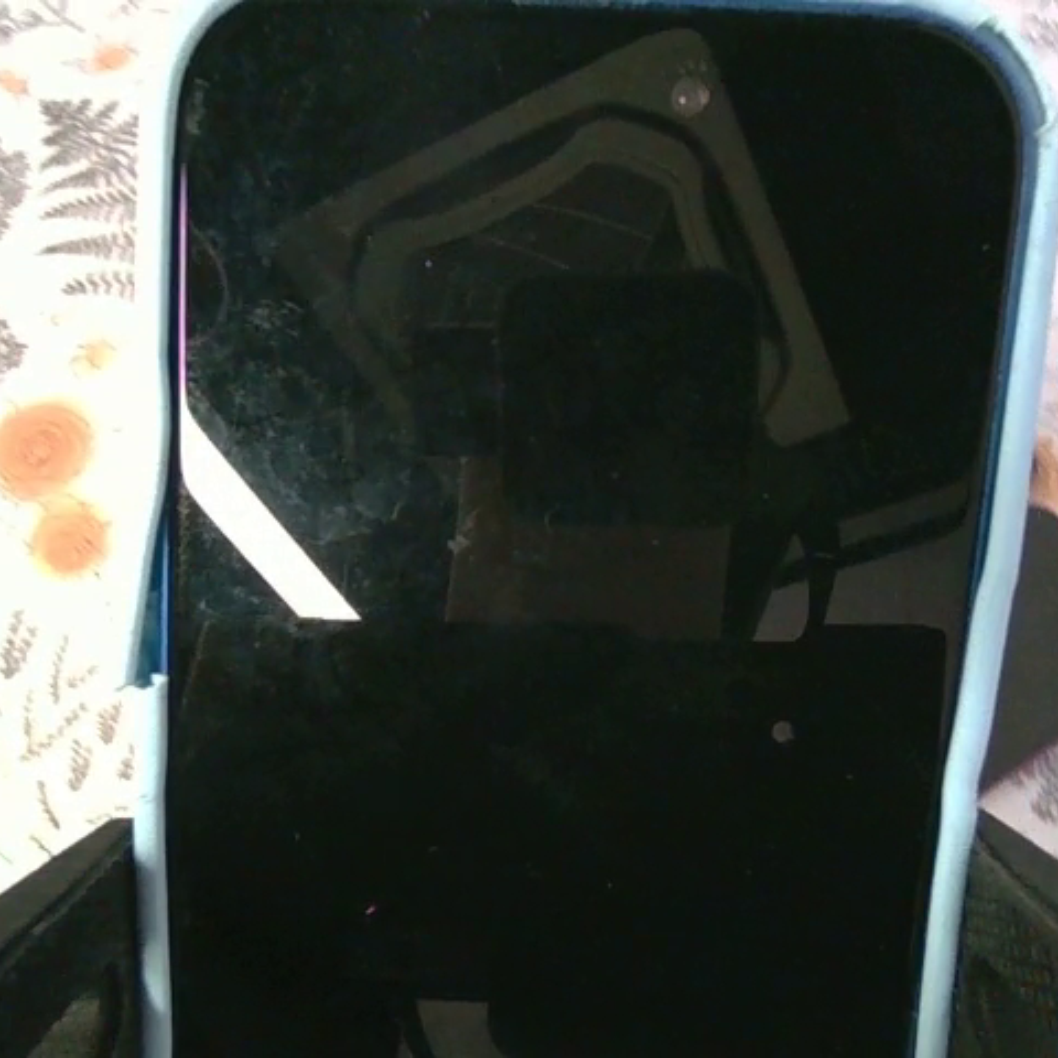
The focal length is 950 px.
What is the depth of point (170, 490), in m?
0.08
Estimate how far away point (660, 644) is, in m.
0.08
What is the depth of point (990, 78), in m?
0.07
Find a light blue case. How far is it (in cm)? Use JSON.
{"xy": [997, 560], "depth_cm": 8.3}
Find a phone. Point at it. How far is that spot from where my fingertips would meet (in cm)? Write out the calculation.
Where the fingertips would meet: pixel (550, 874), depth: about 9.5 cm
Phone: pixel (600, 263), depth: about 8.0 cm
Forward = object depth - fingertip depth = 8.0 - 9.5 = -1.5 cm
Right of the fingertips: about 0.4 cm
Down from the fingertips: about -5.7 cm
Total distance = sqrt(forward^2 + right^2 + down^2) = sqrt((-1.5)^2 + 0.4^2 + (-5.7)^2) = 5.9 cm
